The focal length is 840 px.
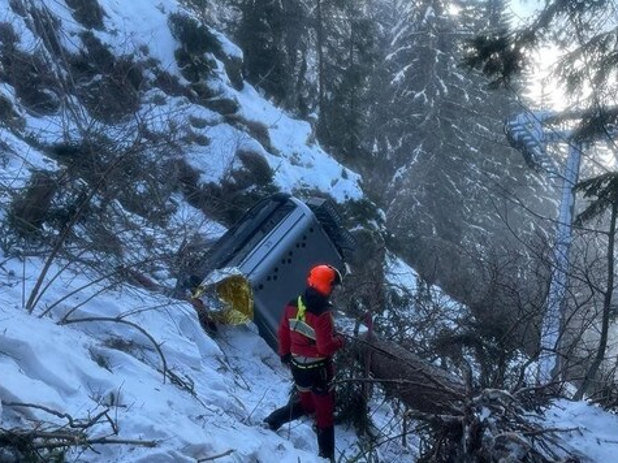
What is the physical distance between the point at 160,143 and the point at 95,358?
2.08m

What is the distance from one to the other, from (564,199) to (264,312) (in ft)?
12.1

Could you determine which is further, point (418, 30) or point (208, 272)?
point (418, 30)

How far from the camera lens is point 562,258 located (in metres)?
8.55

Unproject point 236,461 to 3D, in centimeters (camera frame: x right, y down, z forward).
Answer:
(-48, 151, 555)

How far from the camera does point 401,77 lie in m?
29.7

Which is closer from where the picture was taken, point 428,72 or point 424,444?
point 424,444

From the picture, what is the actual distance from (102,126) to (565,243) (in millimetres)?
4666

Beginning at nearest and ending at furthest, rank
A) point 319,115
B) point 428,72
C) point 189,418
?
point 189,418
point 319,115
point 428,72

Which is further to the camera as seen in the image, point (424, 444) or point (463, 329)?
point (463, 329)

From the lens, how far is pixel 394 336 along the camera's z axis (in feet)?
26.9

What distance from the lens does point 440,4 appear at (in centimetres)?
2939

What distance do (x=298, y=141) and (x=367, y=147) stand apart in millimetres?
12508

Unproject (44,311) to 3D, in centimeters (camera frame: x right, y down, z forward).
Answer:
(-208, 63, 669)

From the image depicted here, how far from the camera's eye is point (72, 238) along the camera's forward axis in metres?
7.25

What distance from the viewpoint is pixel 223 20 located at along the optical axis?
25.7 metres

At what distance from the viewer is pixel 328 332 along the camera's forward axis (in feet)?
21.2

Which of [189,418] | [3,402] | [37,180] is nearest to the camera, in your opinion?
[3,402]

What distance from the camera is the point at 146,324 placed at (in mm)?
7744

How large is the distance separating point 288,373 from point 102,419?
12.4ft

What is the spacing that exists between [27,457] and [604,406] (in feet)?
11.3

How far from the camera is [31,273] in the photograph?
24.7 feet

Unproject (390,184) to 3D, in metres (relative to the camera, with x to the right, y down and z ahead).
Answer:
(2.80, -1.62, 28.67)
